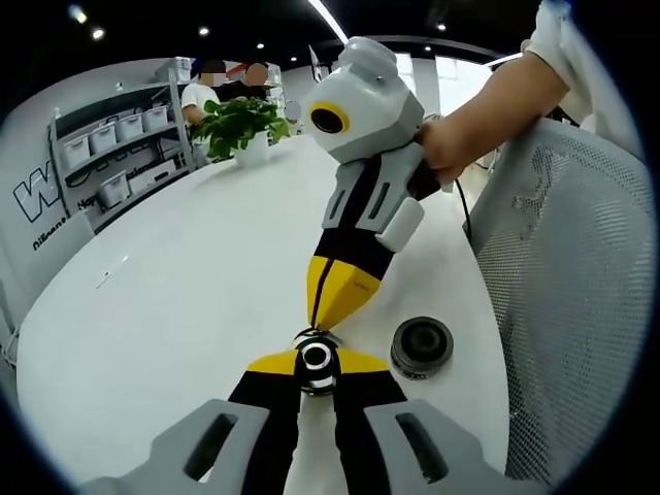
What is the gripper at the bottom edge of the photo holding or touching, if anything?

It has a small, shiny, round metal part between its yellow-tipped fingers.

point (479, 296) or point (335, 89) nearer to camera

point (335, 89)

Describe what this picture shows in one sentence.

A wide-angle view over a white table shows two grippers with yellow tips meeting at a small shiny metal part, with a dark round part beside them, a potted plant and shelves further back, and a mesh chair on the right.

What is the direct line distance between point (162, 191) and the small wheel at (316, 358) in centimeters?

113.9

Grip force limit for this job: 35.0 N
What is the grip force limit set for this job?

The grip force limit is 35.0 N.

